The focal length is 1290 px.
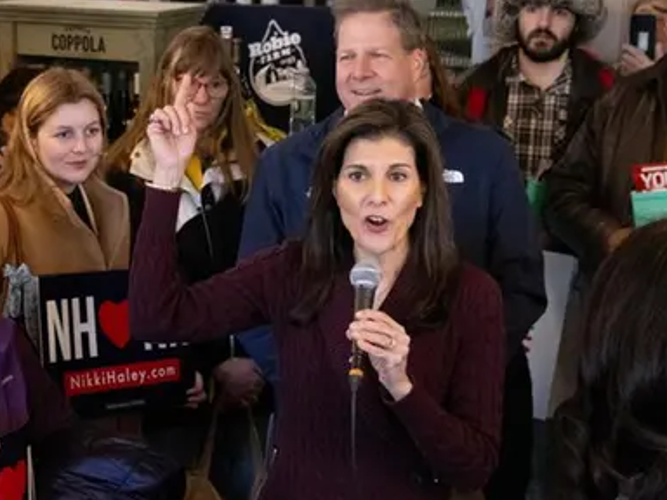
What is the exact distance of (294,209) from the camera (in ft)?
8.22

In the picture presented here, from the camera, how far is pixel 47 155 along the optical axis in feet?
9.00

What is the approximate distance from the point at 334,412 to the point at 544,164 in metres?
2.09

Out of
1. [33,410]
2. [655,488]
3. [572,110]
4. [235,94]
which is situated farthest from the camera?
[572,110]

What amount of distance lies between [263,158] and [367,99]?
0.34 m

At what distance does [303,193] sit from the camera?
2.51 m

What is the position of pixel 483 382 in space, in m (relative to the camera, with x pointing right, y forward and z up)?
(0.23, 1.95, -0.20)

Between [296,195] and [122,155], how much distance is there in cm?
92

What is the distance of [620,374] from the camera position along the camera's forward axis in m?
1.36

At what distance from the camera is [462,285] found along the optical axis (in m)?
2.01

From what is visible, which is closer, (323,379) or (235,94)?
(323,379)

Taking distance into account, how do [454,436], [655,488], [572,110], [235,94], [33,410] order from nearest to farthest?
[655,488] → [454,436] → [33,410] → [235,94] → [572,110]

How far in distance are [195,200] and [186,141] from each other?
3.66 ft

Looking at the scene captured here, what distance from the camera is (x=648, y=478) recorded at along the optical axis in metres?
1.34

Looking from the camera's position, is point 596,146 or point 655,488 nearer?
point 655,488

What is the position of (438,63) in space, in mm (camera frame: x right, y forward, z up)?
(248, 3037, 440)

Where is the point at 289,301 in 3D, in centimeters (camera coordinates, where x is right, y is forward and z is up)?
(-7, 204, -8)

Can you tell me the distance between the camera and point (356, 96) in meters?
2.47

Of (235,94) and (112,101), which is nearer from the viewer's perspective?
(235,94)

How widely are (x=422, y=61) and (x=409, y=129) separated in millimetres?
606

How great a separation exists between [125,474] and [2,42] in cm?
234

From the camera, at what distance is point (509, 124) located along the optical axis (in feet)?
13.0

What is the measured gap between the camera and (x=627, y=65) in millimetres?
4434
